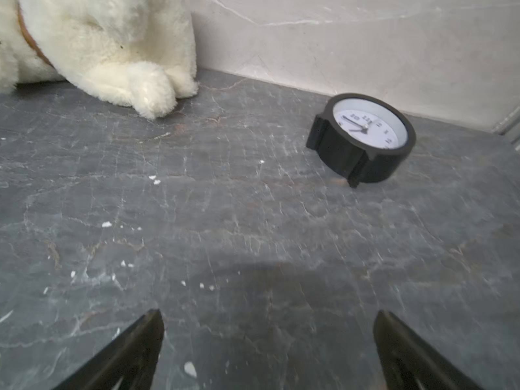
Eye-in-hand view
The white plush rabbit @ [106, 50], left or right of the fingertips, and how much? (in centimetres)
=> 16.7 centimetres left, roughly.
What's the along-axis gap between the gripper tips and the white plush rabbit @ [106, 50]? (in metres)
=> Roughly 0.192 metres.
